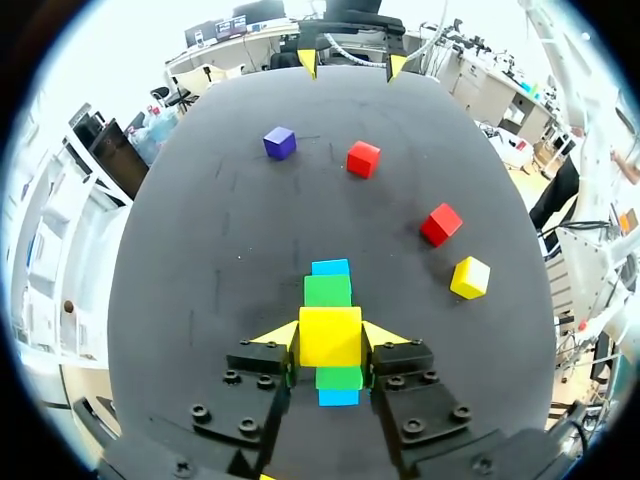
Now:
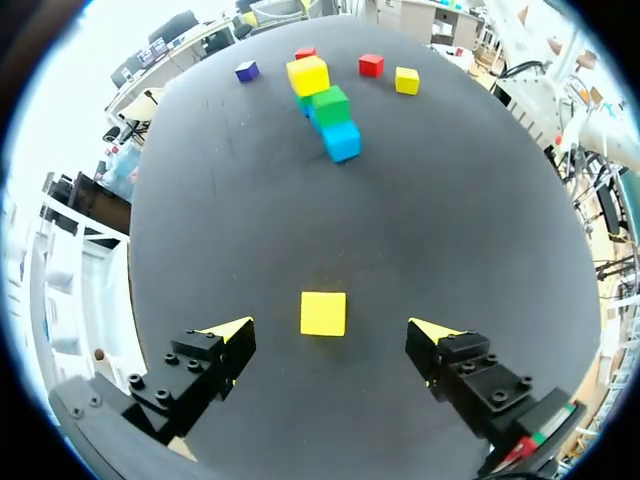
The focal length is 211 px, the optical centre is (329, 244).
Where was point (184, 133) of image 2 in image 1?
[180, 205]
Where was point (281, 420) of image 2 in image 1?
out of view
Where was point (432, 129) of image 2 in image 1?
[453, 367]
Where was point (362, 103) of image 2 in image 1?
[397, 304]
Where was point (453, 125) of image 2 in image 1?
[480, 358]
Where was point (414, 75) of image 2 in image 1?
[483, 282]
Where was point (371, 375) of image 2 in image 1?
out of view
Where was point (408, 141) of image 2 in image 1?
hidden
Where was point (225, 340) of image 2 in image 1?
on the gripper
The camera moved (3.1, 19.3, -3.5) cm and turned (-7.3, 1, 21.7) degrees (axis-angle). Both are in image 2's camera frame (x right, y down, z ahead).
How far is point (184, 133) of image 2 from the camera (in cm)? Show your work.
Same point in image 1: (180, 205)
Lens distortion: too large to triangulate
Estimated depth ~ 26.6 cm
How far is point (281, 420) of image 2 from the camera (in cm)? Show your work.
Same point in image 1: out of view, so can't triangulate
Estimated depth ~ 14.4 cm
